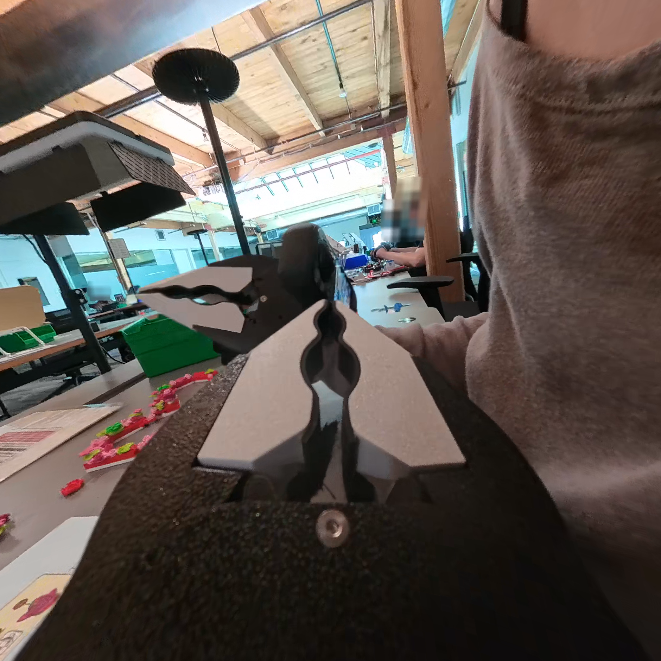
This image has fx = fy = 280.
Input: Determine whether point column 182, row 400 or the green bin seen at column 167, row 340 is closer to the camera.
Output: point column 182, row 400
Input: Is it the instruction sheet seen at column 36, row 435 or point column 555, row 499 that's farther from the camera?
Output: instruction sheet seen at column 36, row 435
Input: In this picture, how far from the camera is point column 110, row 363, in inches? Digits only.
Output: 153.5
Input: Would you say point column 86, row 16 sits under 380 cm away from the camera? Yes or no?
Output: Yes.
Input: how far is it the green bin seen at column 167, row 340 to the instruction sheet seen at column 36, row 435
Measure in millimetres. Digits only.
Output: 218
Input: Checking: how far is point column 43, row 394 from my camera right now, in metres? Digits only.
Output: 3.543
